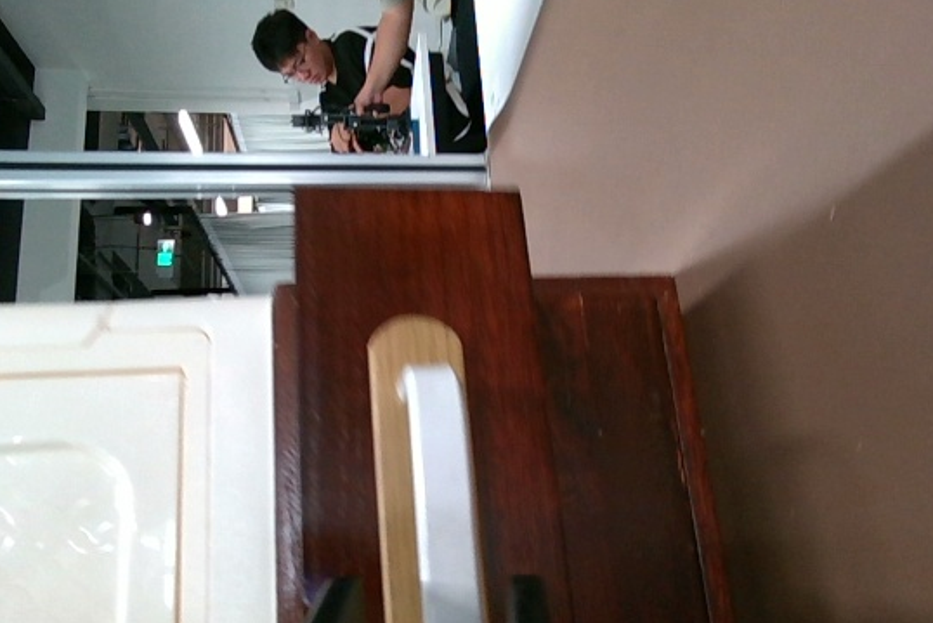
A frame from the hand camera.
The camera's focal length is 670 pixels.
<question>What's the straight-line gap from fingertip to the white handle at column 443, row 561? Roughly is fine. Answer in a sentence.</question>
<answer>The Euclidean distance from the gripper fingertips to the white handle at column 443, row 561 is 3 centimeters.</answer>
